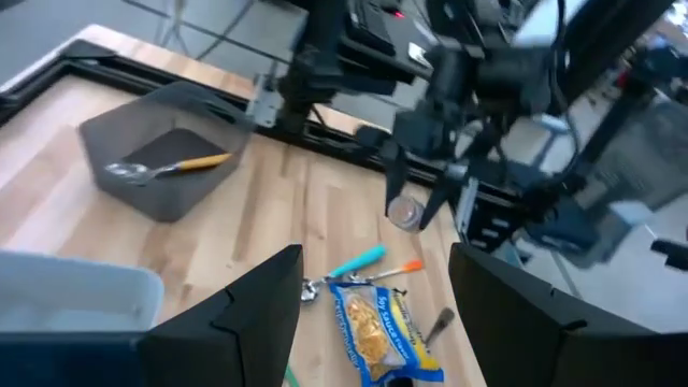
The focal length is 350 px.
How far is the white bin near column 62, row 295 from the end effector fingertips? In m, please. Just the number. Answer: 0.353
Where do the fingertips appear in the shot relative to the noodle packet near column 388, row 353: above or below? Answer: above
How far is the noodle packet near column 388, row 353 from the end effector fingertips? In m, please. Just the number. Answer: 0.328
